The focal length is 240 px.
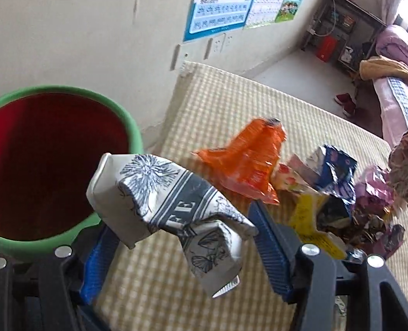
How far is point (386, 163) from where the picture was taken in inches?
17.32

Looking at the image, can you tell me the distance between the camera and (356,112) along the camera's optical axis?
4.643 ft

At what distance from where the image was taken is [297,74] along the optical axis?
1639 mm

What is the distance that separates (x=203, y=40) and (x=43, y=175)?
0.624 metres

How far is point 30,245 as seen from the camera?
16.0cm

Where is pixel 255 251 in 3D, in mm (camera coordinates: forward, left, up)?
(253, -59, -97)

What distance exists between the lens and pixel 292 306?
21.9cm

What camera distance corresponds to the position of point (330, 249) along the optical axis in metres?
0.229

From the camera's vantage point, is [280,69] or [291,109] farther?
[280,69]

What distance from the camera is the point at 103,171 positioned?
8.8 centimetres

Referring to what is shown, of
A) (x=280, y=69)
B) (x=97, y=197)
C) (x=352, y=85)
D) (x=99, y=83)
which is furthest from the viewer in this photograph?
(x=352, y=85)

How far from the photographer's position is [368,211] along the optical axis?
252 mm

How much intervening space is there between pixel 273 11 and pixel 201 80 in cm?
93.8

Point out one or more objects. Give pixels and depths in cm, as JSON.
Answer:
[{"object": "green-rimmed red bin", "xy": [45, 167], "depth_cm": 36.7}, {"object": "checked tablecloth", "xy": [188, 326], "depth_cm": 18.7}, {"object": "crumpled white-and-grey printed carton", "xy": [165, 198], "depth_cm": 9.6}]

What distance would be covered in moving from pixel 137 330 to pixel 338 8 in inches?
107.69

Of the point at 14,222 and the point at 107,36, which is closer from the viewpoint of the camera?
the point at 14,222

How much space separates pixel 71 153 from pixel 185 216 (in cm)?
35.8

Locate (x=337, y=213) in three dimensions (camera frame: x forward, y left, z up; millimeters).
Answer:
(242, -155, -58)
